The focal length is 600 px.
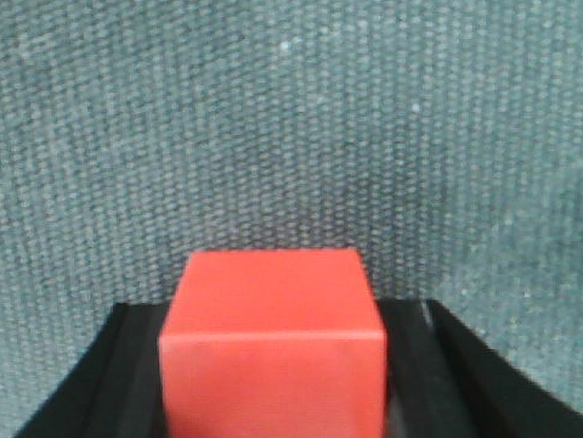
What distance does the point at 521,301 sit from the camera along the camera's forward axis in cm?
12.8

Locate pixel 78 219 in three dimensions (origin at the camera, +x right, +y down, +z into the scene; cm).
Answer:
(-4.3, 0.0, 12.2)

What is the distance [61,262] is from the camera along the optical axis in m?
0.12

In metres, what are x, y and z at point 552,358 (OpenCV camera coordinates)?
(0.055, 0.029, 0.133)

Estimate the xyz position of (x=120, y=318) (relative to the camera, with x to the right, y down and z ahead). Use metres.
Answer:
(-0.029, 0.017, 0.103)

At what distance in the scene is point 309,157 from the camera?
0.12m

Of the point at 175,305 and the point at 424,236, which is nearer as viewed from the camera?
the point at 175,305

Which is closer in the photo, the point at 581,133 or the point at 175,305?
the point at 175,305

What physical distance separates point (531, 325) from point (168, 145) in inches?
3.29

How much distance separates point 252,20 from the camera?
0.11m

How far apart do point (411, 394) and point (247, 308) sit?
0.088 feet

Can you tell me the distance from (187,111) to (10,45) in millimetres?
35

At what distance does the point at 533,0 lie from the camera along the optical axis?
108mm

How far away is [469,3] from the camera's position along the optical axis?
108mm

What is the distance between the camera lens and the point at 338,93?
0.11 m

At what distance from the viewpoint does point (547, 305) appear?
129mm

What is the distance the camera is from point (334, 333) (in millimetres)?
87

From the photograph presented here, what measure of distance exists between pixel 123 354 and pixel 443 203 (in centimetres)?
6.7

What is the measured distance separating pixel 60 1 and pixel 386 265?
0.08 metres

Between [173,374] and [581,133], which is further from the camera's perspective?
[581,133]

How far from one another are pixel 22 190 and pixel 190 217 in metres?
0.03
